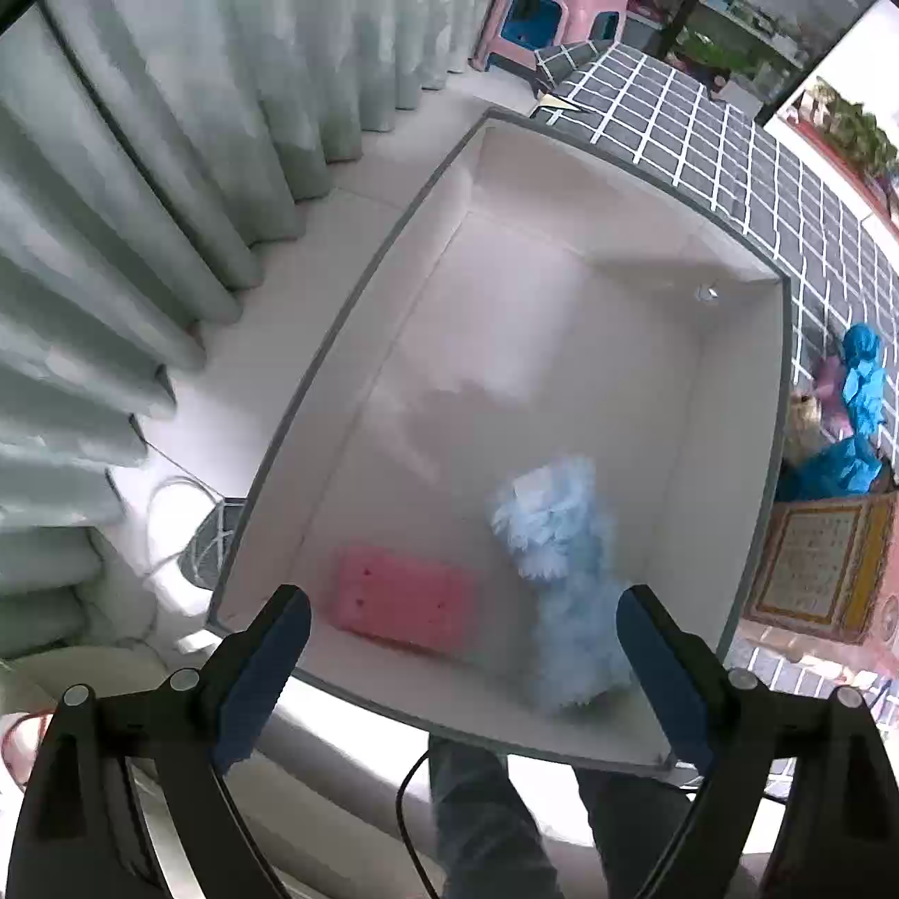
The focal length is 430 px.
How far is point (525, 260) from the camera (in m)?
0.262
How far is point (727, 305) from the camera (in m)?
0.236
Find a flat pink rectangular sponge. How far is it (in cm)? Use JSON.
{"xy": [403, 607], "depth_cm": 21.3}
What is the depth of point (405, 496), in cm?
23.7
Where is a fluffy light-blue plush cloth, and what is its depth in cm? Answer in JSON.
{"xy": [564, 558], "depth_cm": 20.6}
